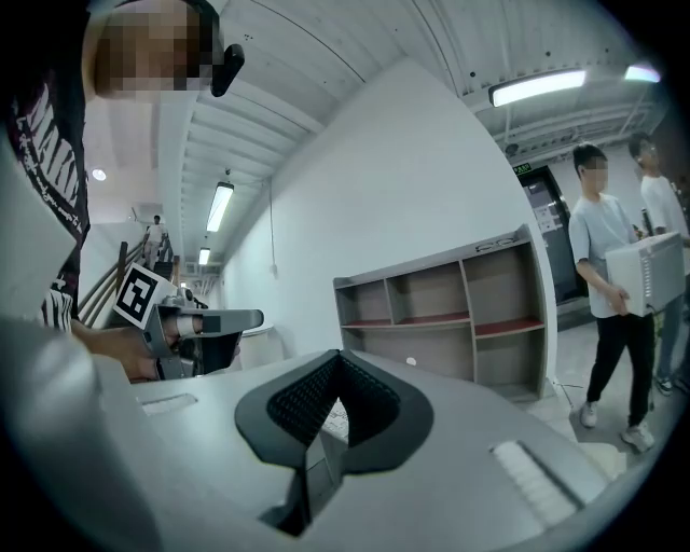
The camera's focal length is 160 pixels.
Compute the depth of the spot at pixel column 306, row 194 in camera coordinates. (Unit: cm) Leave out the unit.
129.6
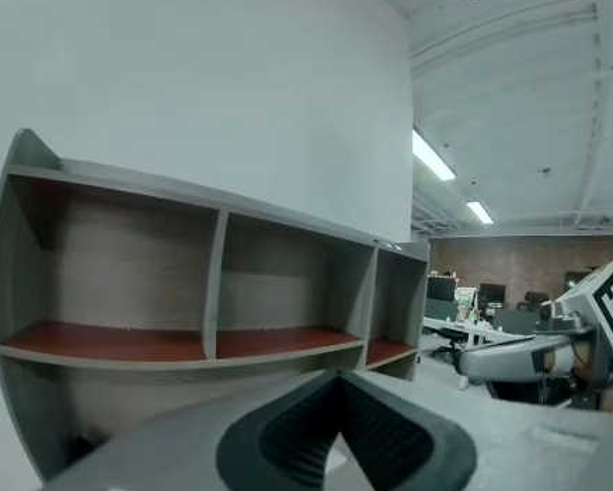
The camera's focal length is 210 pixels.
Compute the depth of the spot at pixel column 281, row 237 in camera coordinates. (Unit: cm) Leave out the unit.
46.1
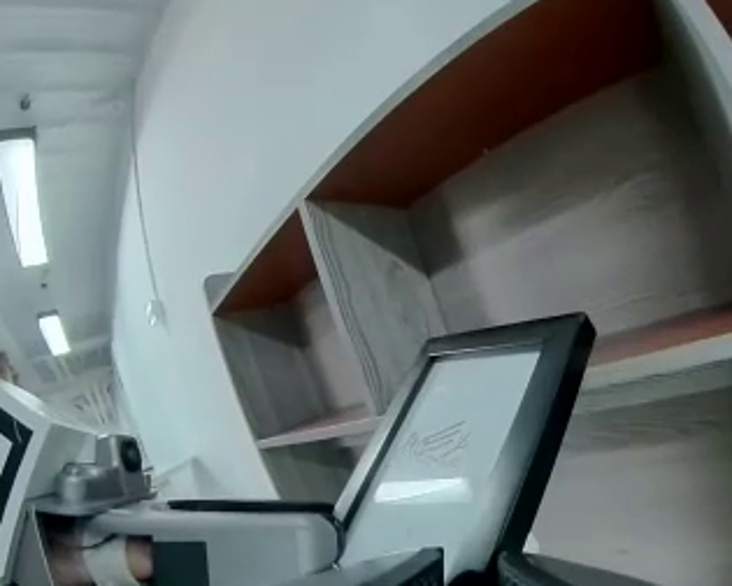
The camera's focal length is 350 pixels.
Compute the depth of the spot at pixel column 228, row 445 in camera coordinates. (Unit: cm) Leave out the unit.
106.7
